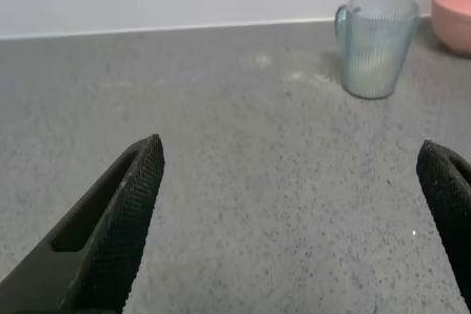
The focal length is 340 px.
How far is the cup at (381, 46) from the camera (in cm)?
40.7
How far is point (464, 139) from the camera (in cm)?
38.5
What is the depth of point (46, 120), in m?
0.458
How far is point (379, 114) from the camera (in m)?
0.426
